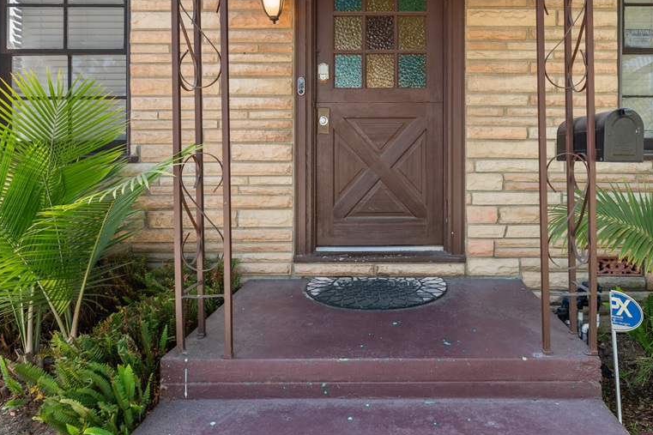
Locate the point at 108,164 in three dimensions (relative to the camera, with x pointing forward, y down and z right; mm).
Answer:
(3239, -318, -1251)

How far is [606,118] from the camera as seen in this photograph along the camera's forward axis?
88.7 inches

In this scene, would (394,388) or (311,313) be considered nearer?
(394,388)

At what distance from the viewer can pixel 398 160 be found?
3654mm

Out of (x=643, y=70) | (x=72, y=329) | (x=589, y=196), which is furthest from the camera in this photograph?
(x=643, y=70)

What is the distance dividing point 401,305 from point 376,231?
86 centimetres

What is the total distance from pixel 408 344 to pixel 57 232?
66.6 inches

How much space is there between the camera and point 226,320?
2345mm

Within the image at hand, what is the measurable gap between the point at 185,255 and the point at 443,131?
1.89 m

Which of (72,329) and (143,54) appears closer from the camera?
(72,329)

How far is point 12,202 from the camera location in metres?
2.66

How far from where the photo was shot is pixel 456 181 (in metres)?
3.50

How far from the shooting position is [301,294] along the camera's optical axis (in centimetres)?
326

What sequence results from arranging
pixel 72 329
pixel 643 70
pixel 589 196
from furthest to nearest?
pixel 643 70 → pixel 72 329 → pixel 589 196

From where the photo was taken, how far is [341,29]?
12.0 ft

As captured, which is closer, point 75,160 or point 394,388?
point 394,388

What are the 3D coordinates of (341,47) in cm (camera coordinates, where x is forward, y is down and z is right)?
(365, -118, 11)

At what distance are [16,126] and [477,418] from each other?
8.61 ft

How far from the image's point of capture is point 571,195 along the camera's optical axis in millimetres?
2343

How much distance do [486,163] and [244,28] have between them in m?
1.82

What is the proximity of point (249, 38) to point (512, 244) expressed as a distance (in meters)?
2.20

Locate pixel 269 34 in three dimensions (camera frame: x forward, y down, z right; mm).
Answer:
(3482, -1203, -365)

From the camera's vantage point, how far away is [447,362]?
2297mm
